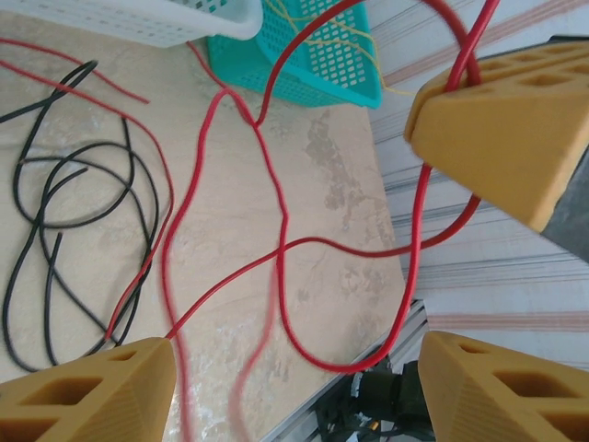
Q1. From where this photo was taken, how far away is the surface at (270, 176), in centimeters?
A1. It's about 46.6 cm away.

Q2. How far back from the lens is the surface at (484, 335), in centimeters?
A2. It's about 70.9 cm away.

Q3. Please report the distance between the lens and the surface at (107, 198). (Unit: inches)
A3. It's roughly 11.9 in from the lens.

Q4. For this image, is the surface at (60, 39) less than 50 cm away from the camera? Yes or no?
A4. Yes

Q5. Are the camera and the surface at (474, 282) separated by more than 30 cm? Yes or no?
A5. Yes

